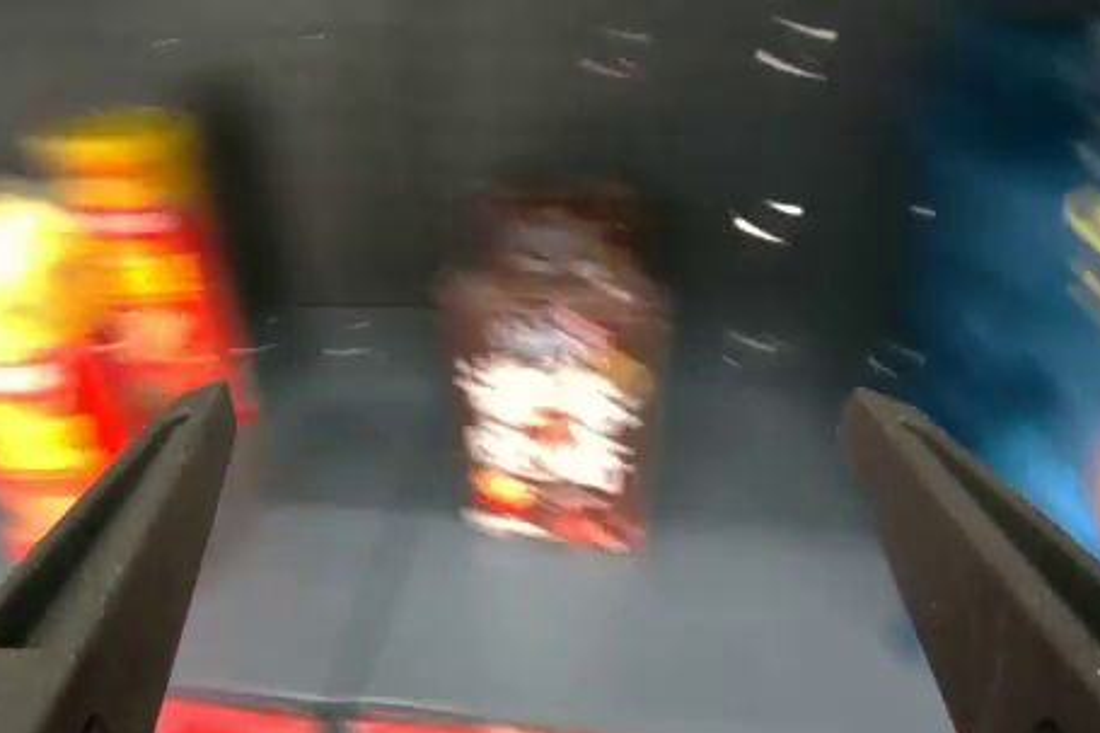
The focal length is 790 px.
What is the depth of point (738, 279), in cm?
53.8
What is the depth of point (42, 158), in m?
0.55
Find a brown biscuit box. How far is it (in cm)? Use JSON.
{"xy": [557, 306], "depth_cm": 36.9}
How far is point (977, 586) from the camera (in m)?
0.09
